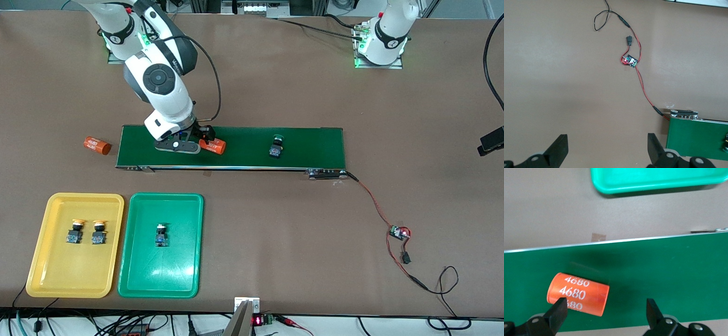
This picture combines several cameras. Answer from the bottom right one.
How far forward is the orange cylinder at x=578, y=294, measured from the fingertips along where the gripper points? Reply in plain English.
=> The along-axis distance from the fingertips to the orange cylinder at x=578, y=294 works out to 2.8 cm.
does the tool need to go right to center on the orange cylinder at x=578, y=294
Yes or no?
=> No
